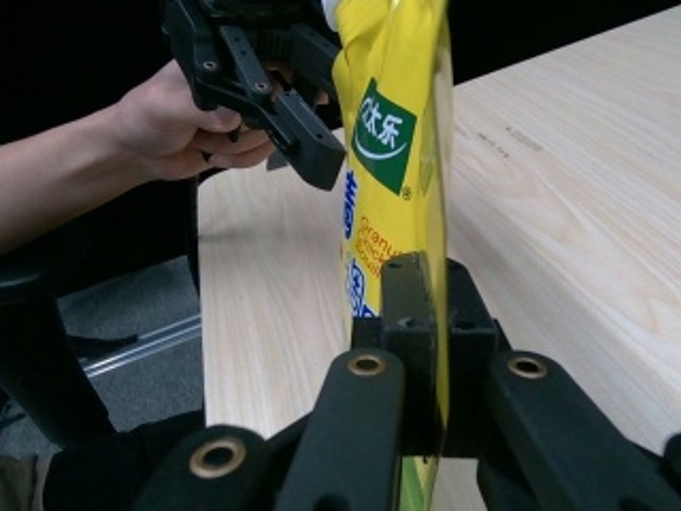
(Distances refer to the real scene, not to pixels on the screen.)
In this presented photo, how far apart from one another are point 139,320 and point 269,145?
1.189 meters

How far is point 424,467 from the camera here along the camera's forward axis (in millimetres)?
84

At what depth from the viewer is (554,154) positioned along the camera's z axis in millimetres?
355

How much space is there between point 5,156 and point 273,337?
0.706 ft

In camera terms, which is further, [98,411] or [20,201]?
[98,411]

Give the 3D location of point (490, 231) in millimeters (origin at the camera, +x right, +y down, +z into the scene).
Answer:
(103, -17, 311)

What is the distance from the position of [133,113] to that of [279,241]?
0.139 meters

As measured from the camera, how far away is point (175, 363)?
3.928ft

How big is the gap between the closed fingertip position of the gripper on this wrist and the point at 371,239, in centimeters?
2.5

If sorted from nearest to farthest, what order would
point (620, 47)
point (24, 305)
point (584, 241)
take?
point (584, 241) → point (24, 305) → point (620, 47)

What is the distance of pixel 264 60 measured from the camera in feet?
0.804

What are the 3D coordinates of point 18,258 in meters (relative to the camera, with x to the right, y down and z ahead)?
(-0.242, 0.002, 0.365)

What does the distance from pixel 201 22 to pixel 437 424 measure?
209mm

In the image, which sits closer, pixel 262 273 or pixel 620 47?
pixel 262 273

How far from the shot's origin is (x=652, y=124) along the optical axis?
1.143 feet

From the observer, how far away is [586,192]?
312mm

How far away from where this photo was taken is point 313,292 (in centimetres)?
31.4

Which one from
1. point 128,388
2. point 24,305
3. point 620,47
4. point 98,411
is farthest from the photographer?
point 128,388

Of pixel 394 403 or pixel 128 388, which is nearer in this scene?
pixel 394 403

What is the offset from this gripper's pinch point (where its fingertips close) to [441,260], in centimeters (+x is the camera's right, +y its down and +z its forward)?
(0.0, -0.6, -3.2)

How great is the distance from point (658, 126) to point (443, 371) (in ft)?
1.228

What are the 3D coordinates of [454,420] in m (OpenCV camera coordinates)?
(0.020, 0.028, 0.078)

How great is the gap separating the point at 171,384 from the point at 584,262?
1082 millimetres

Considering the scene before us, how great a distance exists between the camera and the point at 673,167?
306 mm

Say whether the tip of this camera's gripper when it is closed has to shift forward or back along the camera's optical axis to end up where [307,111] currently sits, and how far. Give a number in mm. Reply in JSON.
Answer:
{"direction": "forward", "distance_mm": 80}

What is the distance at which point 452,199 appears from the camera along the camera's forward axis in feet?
1.147

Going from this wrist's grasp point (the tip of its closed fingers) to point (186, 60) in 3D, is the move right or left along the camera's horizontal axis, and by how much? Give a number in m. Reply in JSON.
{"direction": "left", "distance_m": 0.086}
